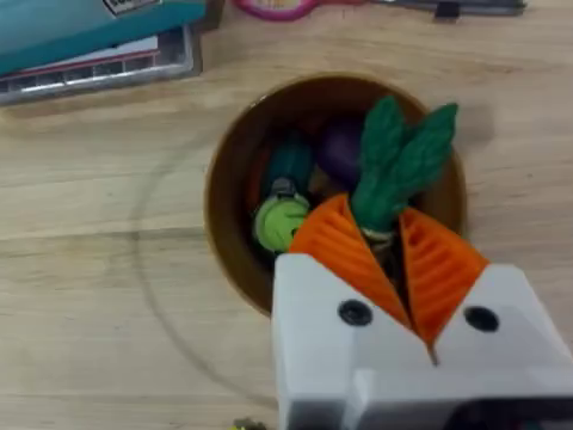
**Question:** dist the spot at (97, 204) to the spot at (266, 241)?
1: 17.5 cm
2: 49.0 cm
3: 82.0 cm
4: 29.3 cm
**Answer:** 1

**Question:** what depth is the spot at (252, 189) at
1: 59.1 cm
2: 29.6 cm
3: 118.0 cm
**Answer:** 2

**Question:** Give the depth of the spot at (176, 120) relative to the camera.
1: 73.0 cm
2: 300.7 cm
3: 36.0 cm
4: 148.2 cm
**Answer:** 3

**Question:** What is the distance between the spot at (171, 154) and the spot at (75, 217), measured point to point?
1: 4.9 cm
2: 2.4 cm
3: 10.0 cm
**Answer:** 3

**Question:** What is the distance between the camera and the spot at (266, 241)?
1: 6.4 cm
2: 10.4 cm
3: 27.3 cm
4: 16.9 cm
**Answer:** 3

**Question:** Straight-line distance, the spot at (252, 189) to the spot at (176, 120)?
1: 38.6 cm
2: 11.3 cm
3: 20.8 cm
4: 6.1 cm
**Answer:** 2

**Question:** Camera-to-spot at (162, 111) range?
1: 18.0 cm
2: 4.4 cm
3: 8.9 cm
4: 36.2 cm
**Answer:** 4

